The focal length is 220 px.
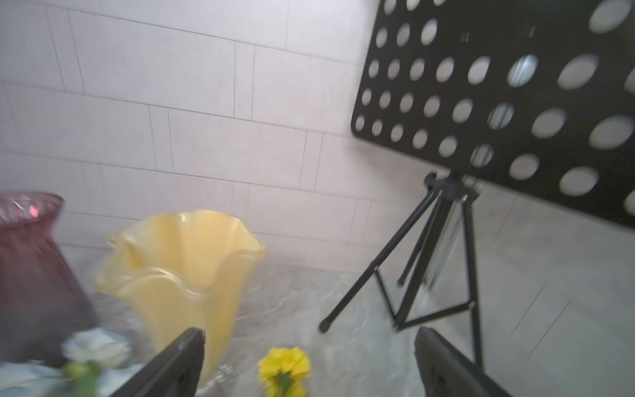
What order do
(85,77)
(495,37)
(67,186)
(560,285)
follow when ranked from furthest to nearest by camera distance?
1. (67,186)
2. (85,77)
3. (560,285)
4. (495,37)

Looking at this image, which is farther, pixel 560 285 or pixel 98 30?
pixel 98 30

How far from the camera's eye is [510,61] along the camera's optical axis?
247 millimetres

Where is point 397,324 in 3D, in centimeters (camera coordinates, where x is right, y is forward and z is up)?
(16.9, 43.1, -21.6)

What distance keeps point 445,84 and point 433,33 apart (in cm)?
7.3

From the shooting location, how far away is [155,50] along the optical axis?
0.422 meters

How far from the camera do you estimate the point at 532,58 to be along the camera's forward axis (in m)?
0.233

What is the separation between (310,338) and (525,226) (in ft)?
1.432

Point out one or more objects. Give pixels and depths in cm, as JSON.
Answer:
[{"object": "yellow bloom", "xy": [285, 369], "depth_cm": 33.1}]

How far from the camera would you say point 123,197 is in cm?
52.5

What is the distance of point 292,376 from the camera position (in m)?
0.329

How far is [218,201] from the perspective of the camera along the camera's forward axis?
0.542 metres

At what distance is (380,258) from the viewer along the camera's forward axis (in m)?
0.391

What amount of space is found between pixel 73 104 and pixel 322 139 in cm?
51.2

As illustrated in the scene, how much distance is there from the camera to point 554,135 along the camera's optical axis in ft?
0.733

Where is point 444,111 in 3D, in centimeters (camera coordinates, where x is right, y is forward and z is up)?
(18.8, 31.0, 12.2)

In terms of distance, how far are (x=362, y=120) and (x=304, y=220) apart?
0.861 ft

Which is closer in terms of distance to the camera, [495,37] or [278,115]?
[495,37]
